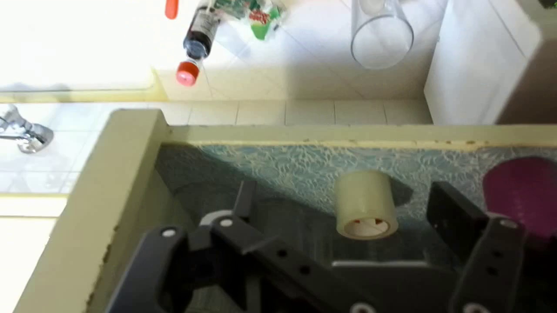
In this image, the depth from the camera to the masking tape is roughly 0.305 m.
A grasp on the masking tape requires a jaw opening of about 0.058 m.
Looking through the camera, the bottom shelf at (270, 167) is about 0.316 m away.
